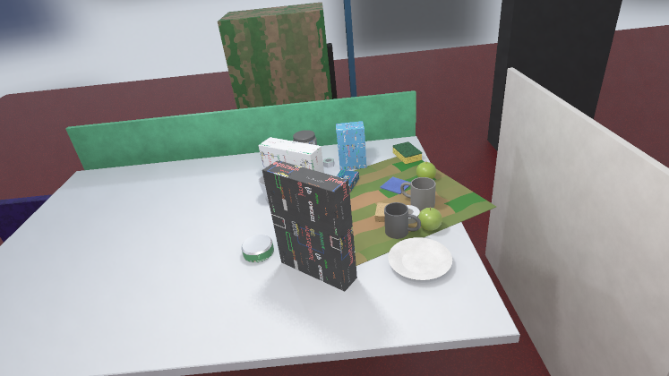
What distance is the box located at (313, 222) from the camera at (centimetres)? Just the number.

93.3

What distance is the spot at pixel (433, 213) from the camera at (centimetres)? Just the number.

112.4

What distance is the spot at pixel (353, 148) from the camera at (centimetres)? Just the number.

144.8

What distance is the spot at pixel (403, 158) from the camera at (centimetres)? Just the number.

148.8

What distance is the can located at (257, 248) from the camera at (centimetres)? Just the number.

110.6

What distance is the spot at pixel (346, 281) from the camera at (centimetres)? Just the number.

98.3

